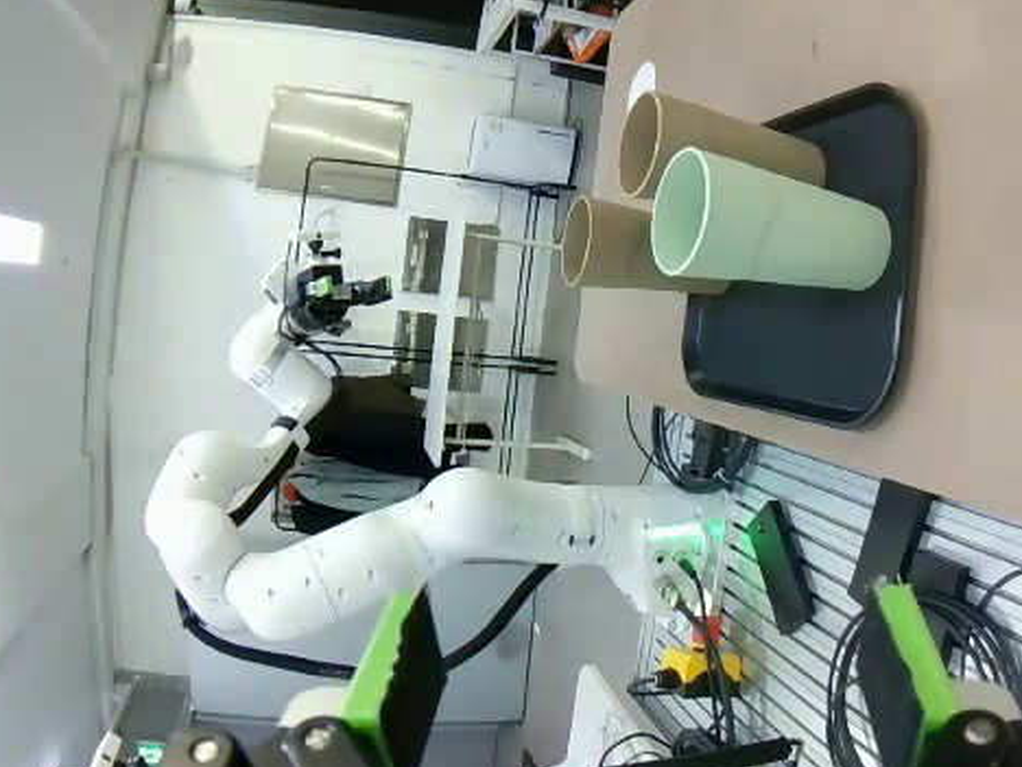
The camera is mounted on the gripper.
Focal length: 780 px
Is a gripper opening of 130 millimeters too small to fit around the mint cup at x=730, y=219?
no
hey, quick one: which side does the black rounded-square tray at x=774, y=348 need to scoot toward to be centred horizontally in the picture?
left
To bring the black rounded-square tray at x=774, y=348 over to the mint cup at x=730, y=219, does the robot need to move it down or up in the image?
up
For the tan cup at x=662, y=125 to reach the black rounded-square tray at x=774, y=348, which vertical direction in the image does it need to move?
down
